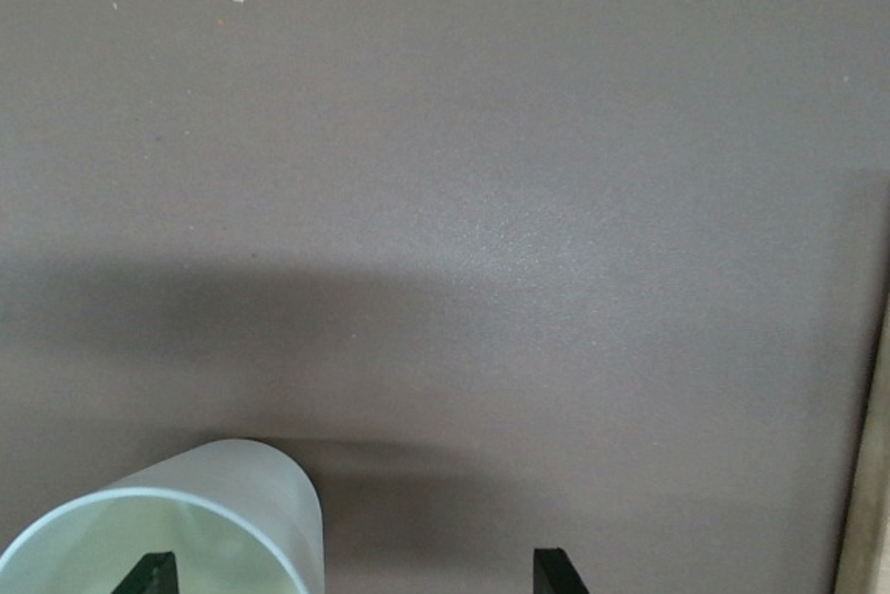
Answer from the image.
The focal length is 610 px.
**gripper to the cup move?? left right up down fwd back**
Left 1.0 inches / up 1.1 inches / back 1.3 inches.

